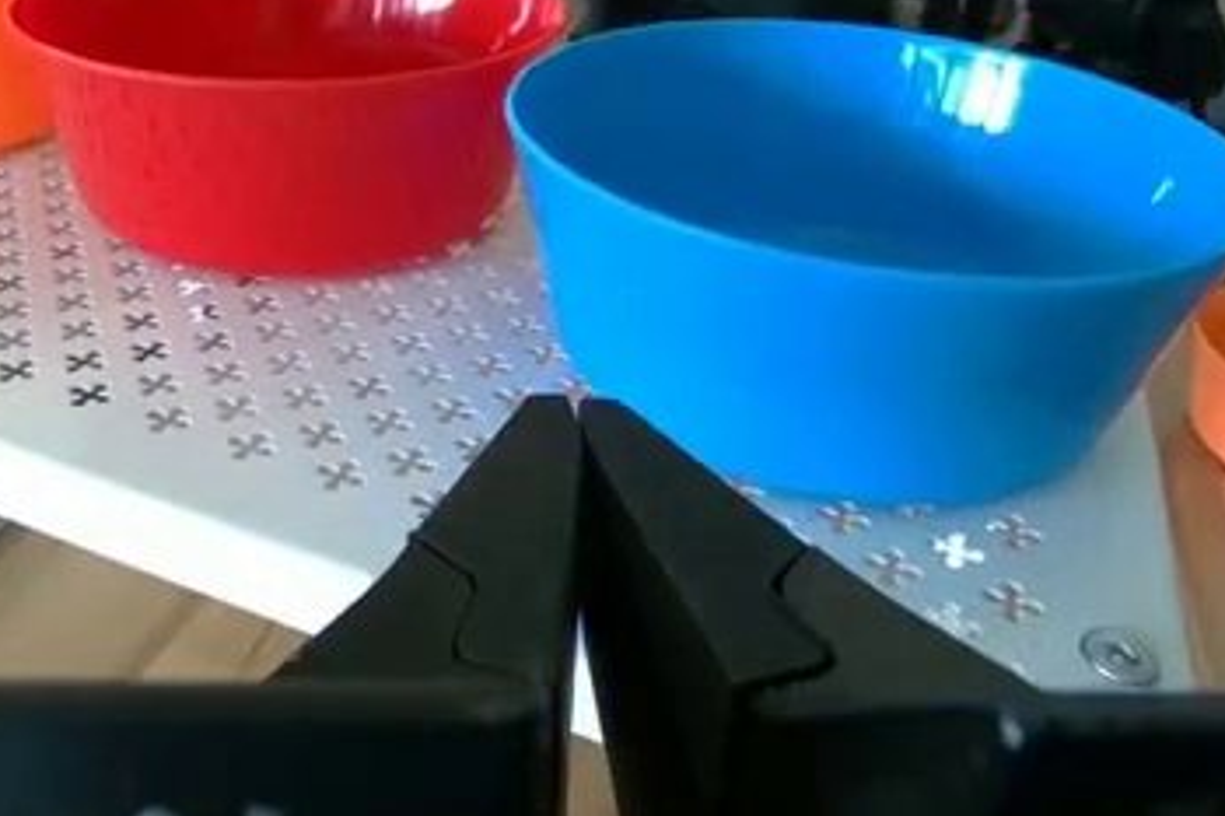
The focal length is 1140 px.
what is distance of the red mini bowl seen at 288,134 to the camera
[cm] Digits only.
21.6
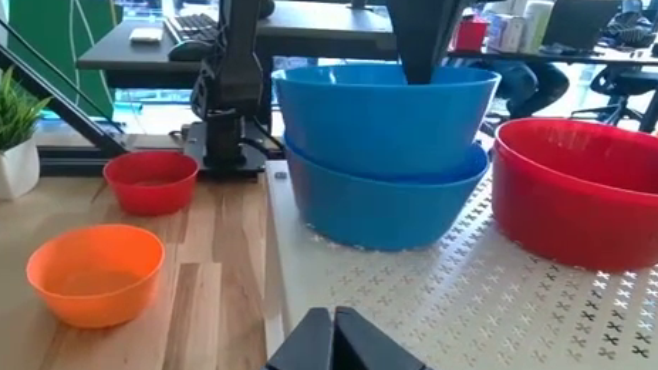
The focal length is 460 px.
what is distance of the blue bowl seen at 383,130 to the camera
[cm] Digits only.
20.4
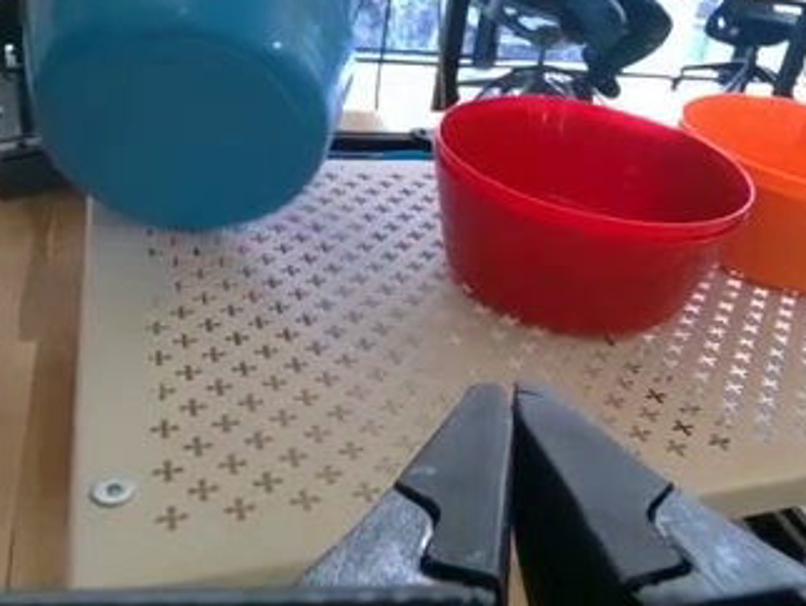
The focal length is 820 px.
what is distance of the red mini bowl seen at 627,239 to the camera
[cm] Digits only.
24.9
